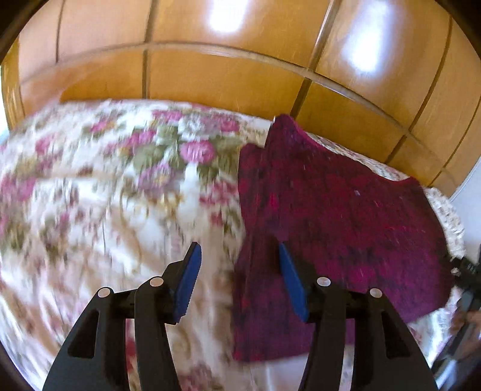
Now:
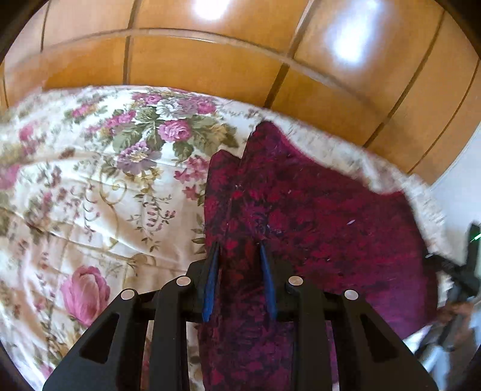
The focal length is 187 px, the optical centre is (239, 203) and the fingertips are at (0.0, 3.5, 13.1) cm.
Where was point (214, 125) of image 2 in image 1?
[239, 145]
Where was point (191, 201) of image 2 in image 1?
[217, 230]
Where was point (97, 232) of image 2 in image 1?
[118, 258]
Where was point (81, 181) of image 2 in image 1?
[100, 203]
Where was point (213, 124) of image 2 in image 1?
[238, 145]
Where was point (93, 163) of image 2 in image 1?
[113, 184]
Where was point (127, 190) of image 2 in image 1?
[149, 216]
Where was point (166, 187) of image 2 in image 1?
[191, 214]
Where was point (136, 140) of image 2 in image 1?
[158, 161]
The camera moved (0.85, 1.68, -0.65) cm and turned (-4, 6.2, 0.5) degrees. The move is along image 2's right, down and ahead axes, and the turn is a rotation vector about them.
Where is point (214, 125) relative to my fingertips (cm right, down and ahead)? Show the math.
Same point in image 1: (239, 145)
Lens distortion: small
With the camera's turn undone = (239, 145) rotated by (4, -6.2, -0.5) degrees = (218, 130)
Disparity in y = 130 − 125 = 5 px, too small to triangulate
Estimated depth ≈ 29.3 cm
Right of the camera ≈ -4.1 cm
Down from the camera ≈ -13.2 cm
From the fingertips = (right, down, depth) − fingertips = (-4.1, -13.2, 29.3) − (0.0, 3.5, 13.1) = (-4.1, -16.7, 16.2) cm
If I closed now, would that point be between the fingertips? no
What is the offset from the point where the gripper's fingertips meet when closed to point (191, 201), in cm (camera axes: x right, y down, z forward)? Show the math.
Same point in image 1: (217, 230)
Lens distortion: small
With the camera's turn undone = (217, 230) rotated by (4, -6.2, -0.5) degrees = (197, 217)
Disparity in y = 217 − 201 = 16 px
Pixels from centre = 217 − 203 = 14 px
Depth = (focal length × move down − pixels from centre × move ahead) / disparity = (187 × 1.68 − 14 × (-0.65)) / 16 = (314.16 − (-9.1)) / 16 = 323.26 / 16 = 20.2 cm
Right of the camera = (x − centre x) × depth / focal length = (191 − 239) × 20.2 / 187 = -5.2 cm
Down from the camera = (y − centre y) × depth / focal length = (201 − 203) × 20.2 / 187 = -0.2 cm
From the fingertips = (right, down, depth) − fingertips = (-5.2, -0.2, 20.2) − (0.0, 3.5, 13.1) = (-5.2, -3.7, 7.1) cm
If I closed now, would that point be between the fingertips? no
